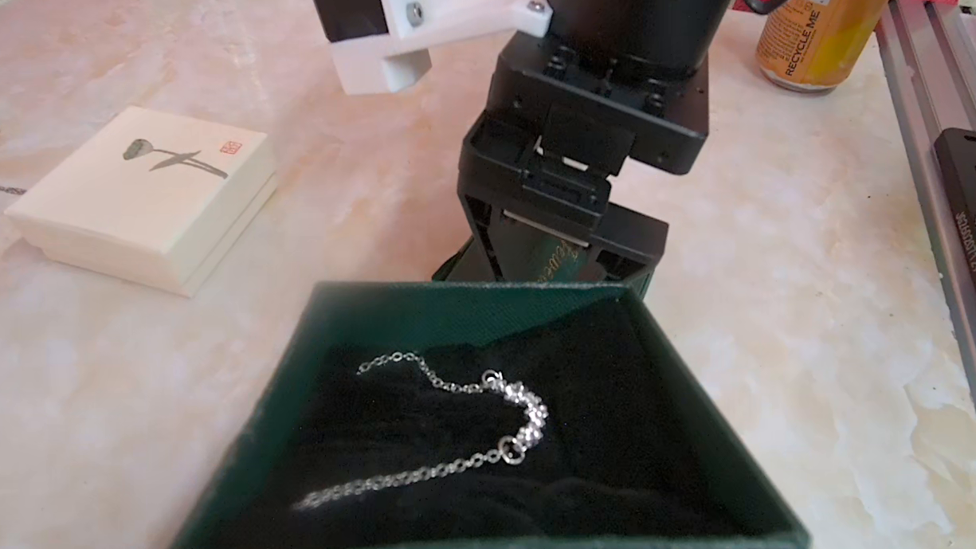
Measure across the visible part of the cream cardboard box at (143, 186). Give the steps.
Actual span ≈ 9.1 cm
Opposite edges: (119, 276), (164, 113)
Apparent span = √((164 - 119)² + (276 - 113)²) = 169 px
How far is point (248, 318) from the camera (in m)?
0.261
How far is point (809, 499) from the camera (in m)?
0.210
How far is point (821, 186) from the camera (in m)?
0.324
